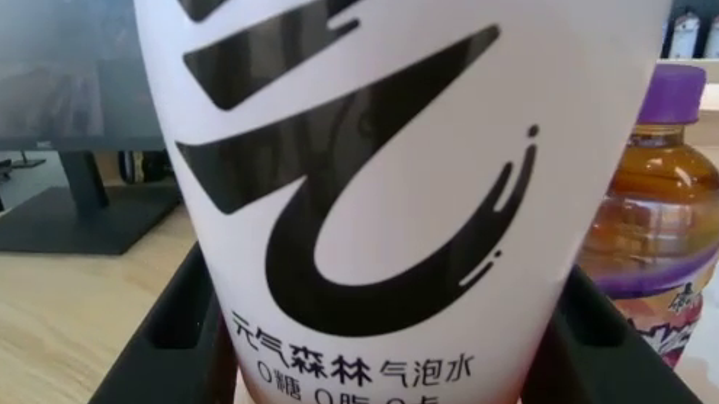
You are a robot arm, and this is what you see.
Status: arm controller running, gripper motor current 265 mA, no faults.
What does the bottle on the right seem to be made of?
It seems to be made of clear plastic.
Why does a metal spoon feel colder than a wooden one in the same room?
Metal conducts heat away from your hand faster than wood does.
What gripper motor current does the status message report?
265 mA
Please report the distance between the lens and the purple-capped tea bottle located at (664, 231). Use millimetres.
171
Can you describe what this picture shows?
A white drink container with bold black lettering is seen very close up between dark gripper fingers, with a purple-capped bottle of amber drink to the right and a monitor on a wooden-looking desk to the left.
